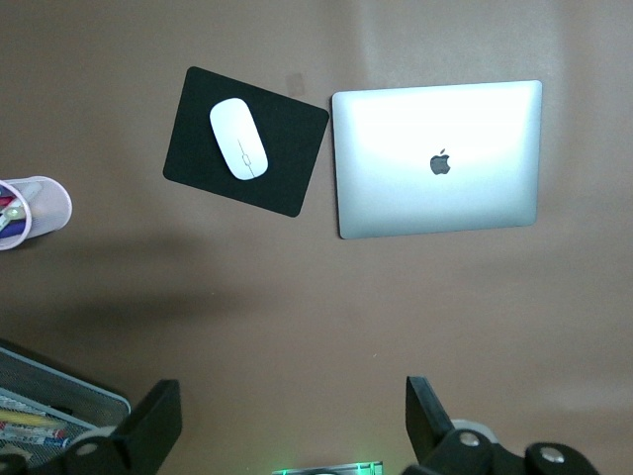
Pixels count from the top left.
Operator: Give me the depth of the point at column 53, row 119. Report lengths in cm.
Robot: Roughly 53.3 centimeters from the viewpoint.
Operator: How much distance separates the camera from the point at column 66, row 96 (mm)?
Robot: 527 millimeters.
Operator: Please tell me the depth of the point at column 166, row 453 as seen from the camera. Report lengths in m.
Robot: Its depth is about 0.136 meters.
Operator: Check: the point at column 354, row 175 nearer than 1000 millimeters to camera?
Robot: Yes.
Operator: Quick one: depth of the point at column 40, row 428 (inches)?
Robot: I'd estimate 22.5 inches.
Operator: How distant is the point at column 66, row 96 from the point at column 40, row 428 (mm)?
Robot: It comes to 490 millimeters.
